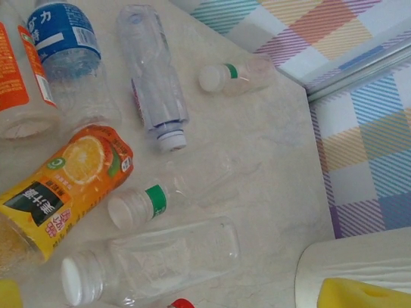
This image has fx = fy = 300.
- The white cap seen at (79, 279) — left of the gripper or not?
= Yes
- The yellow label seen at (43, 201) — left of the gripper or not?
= Yes
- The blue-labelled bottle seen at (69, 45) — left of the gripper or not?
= Yes
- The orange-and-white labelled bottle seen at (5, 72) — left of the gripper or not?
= Yes
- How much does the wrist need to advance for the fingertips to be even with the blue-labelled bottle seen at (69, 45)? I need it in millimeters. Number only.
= 227
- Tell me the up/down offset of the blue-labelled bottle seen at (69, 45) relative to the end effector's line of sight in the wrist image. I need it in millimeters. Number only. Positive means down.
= -67
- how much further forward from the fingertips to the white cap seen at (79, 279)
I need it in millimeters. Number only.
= 98
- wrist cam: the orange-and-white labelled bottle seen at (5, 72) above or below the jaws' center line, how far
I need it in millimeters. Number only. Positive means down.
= -49
